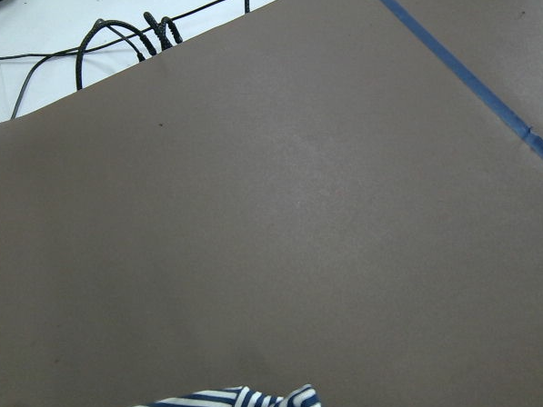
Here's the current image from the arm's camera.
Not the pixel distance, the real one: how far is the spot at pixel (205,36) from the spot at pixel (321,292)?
roughly 252 millimetres
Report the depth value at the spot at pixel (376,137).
roughly 290 millimetres
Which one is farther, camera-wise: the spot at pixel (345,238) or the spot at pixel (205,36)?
the spot at pixel (205,36)
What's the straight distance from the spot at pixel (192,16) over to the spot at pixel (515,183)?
roughly 457 millimetres
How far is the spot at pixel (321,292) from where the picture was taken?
roughly 244 millimetres
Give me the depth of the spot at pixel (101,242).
roughly 285 millimetres
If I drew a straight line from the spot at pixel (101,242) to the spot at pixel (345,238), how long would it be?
roughly 162 millimetres
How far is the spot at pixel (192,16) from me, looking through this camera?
roughly 557 millimetres
